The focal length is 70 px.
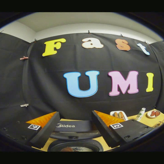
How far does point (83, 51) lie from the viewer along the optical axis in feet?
2.28

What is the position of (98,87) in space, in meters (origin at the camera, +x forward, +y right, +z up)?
(0.699, 0.163, -0.064)

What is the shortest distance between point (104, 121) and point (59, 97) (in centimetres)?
69.8

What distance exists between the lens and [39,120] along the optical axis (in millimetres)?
80

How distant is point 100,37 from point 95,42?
0.13 metres

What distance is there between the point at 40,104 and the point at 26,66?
0.56m

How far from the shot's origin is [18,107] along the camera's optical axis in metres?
0.56

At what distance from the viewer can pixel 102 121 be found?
90 millimetres

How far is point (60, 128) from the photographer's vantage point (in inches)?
4.53

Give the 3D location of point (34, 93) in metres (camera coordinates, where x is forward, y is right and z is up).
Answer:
(0.725, -0.572, -0.157)

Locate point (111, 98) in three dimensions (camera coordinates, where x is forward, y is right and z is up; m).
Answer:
(0.695, 0.304, -0.191)

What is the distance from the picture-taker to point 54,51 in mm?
700

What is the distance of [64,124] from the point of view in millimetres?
126

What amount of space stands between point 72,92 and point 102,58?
0.49 metres

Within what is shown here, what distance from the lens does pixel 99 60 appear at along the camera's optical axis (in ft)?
2.25

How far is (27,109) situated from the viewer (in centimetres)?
69.4

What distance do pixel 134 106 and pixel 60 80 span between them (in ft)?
3.05

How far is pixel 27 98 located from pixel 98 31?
1.32 m
